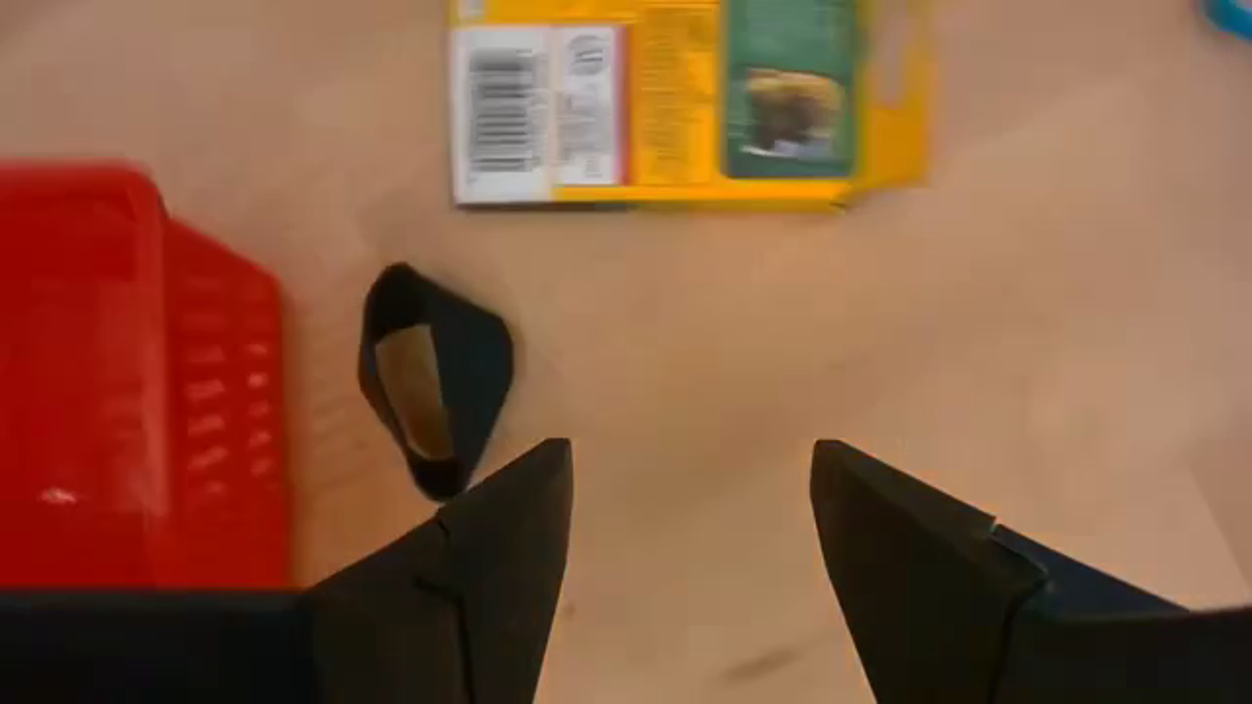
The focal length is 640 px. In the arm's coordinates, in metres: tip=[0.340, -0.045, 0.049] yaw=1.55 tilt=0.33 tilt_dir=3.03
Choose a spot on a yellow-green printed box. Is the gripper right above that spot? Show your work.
Yellow-green printed box: at (683, 98)
Going straight down, the gripper lands at: (664, 426)
Offset right in the picture ≈ 0.003 m
Offset up in the picture ≈ 0.081 m
Picture right, in the arm's axes = (cos(yaw), sin(yaw)) = (cos(1.55), sin(1.55)) = (0.021, 1.000)
Picture up, in the arm's axes = (-sin(yaw), cos(yaw)) = (-1.000, 0.021)
Move = offset right × picture right + offset up × picture up = 0.003 × (0.021, 1.000) + 0.081 × (-1.000, 0.021) = (-0.081, 0.005) m
New position = tip + move = (0.340, -0.045) + (-0.081, 0.005) = (0.259, -0.040) m
Distance to move = √((-0.081)² + 0.005²) = 0.081 m
Lined up (within 0.02 m)? 0.081 ≥ 0.02, so no
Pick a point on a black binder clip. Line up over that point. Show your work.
Black binder clip: at (435, 382)
Going straight down, the gripper lands at: (664, 426)
Offset right in the picture ≈ -0.059 m
Offset up in the picture ≈ 0.012 m
Picture right, in the arm's axes = (cos(yaw), sin(yaw)) = (cos(1.55), sin(1.55)) = (0.021, 1.000)
Picture up, in the arm's axes = (-sin(yaw), cos(yaw)) = (-1.000, 0.021)
Move = offset right × picture right + offset up × picture up = -0.059 × (0.021, 1.000) + 0.012 × (-1.000, 0.021) = (-0.013, -0.059) m
New position = tip + move = (0.340, -0.045) + (-0.013, -0.059) = (0.327, -0.104) m
Distance to move = √((-0.013)² + (-0.059)²) = 0.060 m
Lined up before moving (within 0.02 m)? 0.060 ≥ 0.02, so no
